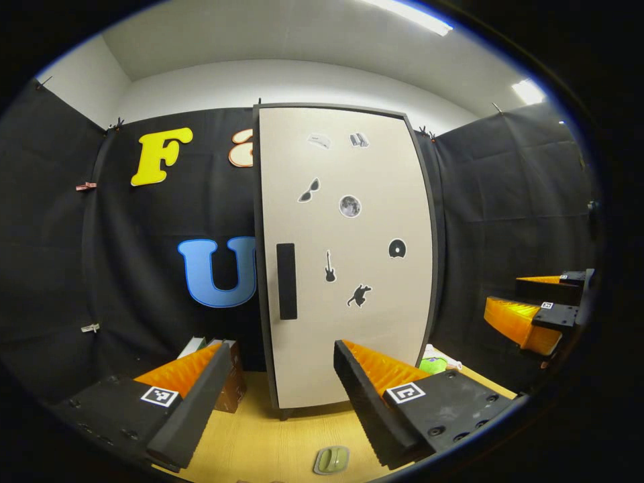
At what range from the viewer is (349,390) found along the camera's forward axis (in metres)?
0.102

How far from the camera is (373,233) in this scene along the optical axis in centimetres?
40.4

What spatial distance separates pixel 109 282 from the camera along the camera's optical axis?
0.537 meters

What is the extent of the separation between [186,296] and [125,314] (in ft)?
1.060

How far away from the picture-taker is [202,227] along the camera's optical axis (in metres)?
0.726

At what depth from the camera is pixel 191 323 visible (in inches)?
27.20

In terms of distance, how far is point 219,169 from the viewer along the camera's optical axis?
0.757 metres

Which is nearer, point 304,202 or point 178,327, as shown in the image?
point 304,202

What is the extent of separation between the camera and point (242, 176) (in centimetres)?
78.8

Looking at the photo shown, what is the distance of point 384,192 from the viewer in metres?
0.410

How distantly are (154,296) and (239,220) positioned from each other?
19.87 inches

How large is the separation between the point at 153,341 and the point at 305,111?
1099 mm

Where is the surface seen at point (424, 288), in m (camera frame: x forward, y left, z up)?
(0.418, -0.226, -0.110)

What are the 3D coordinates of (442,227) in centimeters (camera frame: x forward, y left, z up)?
(110.1, -70.5, 9.0)

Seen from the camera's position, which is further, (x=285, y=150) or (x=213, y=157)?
(x=213, y=157)

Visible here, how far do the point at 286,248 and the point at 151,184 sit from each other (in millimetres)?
745

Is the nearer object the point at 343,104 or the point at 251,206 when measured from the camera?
the point at 343,104
